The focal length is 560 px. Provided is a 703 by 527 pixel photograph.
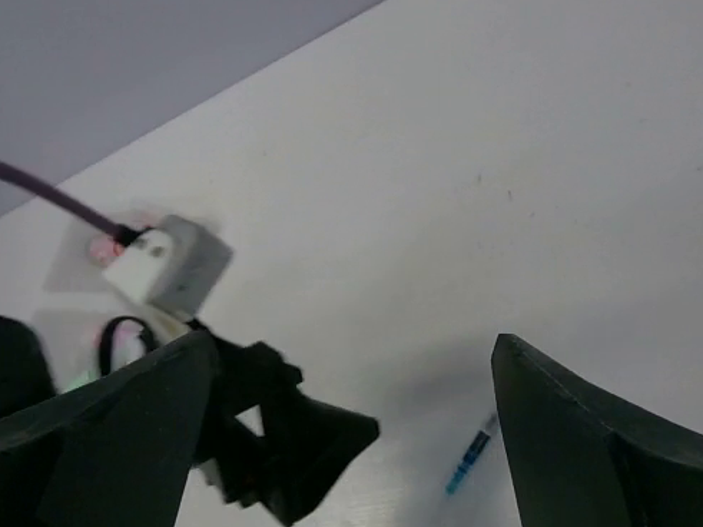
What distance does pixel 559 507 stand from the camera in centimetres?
9.6

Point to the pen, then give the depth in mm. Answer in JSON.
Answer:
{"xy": [470, 458], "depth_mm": 414}

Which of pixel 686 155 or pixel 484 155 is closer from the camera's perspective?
pixel 686 155

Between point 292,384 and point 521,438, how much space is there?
0.519ft

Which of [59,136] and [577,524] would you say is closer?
[577,524]

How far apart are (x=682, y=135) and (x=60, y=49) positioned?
2.231 feet

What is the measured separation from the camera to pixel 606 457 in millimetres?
76

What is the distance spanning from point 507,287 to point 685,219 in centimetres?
13.9

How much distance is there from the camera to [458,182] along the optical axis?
1.703 ft

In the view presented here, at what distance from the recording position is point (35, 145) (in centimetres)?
82.1

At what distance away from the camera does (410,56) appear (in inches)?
24.22

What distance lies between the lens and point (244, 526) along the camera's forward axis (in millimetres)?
491

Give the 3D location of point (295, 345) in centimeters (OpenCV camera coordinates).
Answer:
(-5.3, 7.9, 53.8)

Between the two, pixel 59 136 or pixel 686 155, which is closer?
pixel 686 155

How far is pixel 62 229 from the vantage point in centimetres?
82.7

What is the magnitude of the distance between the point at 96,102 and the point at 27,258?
0.861ft

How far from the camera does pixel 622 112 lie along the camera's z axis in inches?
18.29

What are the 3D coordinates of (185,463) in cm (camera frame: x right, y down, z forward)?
(-3.9, 4.7, 13.3)
